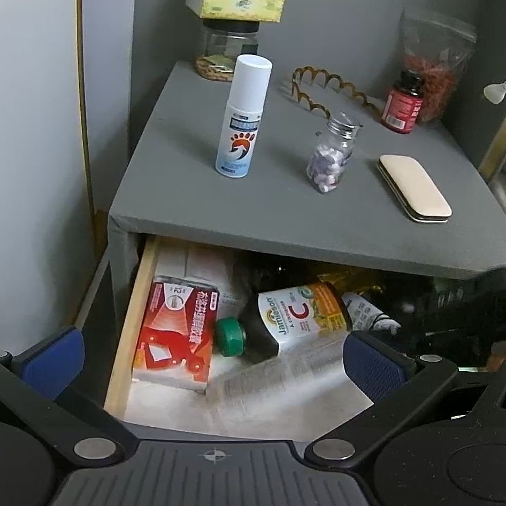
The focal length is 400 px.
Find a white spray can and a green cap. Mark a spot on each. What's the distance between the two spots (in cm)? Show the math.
White spray can: at (242, 115), depth ≈ 35.8 cm
Green cap: at (230, 337), depth ≈ 38.6 cm
Difference in the image plane ≈ 21.3 cm
Depth difference = 38.6 − 35.8 = 2.8 cm
Straight-line distance = √(difference in the image plane² + depth difference²) = √(21.3² + 2.8²) = 21.5 cm
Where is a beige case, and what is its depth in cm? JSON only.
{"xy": [415, 188], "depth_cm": 42.6}
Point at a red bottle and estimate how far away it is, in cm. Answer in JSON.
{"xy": [405, 102], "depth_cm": 52.9}
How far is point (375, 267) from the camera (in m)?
0.366
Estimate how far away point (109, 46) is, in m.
0.574
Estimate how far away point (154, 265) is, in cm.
45.2
